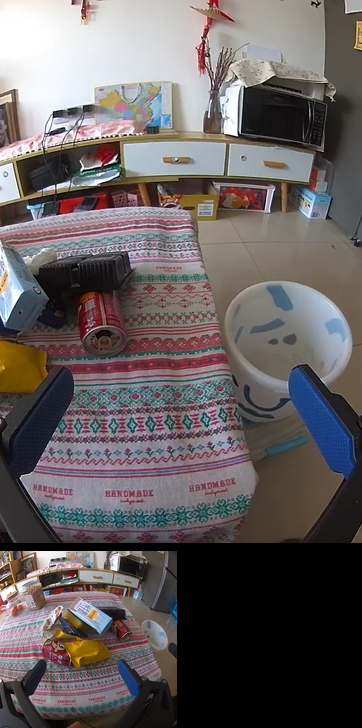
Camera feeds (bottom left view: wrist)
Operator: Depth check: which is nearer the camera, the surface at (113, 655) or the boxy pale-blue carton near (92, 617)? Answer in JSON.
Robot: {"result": "boxy pale-blue carton near (92, 617)"}
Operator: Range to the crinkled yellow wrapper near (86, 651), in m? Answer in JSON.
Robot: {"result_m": 0.192}
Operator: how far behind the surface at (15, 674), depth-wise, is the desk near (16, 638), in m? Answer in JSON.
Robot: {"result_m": 0.077}
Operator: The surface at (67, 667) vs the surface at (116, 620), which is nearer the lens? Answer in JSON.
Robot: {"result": "surface at (67, 667)"}
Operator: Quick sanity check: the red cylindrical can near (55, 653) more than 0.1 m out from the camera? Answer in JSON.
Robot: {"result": true}
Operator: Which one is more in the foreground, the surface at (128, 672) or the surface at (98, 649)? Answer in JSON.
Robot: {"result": "surface at (128, 672)"}
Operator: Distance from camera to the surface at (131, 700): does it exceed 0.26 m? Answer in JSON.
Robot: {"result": false}
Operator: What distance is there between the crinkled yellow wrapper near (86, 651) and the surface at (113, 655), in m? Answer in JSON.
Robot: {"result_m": 0.090}
